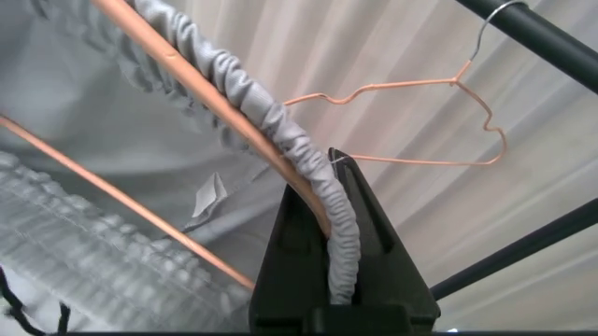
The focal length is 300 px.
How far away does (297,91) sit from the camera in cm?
119.0

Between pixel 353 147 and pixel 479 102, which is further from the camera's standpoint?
pixel 353 147

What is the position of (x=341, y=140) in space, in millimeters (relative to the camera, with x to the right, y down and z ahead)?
(177, -111, 1169)

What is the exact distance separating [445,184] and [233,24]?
0.998 metres

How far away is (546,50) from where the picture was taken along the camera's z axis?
18.43 inches

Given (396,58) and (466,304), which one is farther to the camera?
(466,304)

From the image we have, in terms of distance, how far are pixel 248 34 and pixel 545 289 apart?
1.407 meters

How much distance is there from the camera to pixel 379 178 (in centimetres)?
114.0

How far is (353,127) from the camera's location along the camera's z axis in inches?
44.14

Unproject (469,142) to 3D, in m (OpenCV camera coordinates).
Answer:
(0.534, -0.082, 0.919)

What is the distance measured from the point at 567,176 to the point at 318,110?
80.1 cm

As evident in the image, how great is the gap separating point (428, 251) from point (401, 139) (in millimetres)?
479

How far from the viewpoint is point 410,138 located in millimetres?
1015

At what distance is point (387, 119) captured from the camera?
3.423 feet

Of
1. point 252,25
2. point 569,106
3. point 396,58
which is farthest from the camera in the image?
point 252,25

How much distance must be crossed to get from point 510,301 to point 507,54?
86.6cm

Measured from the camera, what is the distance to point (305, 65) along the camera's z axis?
3.700 feet

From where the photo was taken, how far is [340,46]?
3.358 feet

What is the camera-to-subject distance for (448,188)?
101.3 centimetres

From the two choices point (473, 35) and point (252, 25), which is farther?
point (252, 25)

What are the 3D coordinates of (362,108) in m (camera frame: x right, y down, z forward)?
(0.236, -0.215, 1.075)

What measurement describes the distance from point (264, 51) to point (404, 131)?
617mm

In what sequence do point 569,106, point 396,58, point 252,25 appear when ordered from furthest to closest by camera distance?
1. point 252,25
2. point 396,58
3. point 569,106
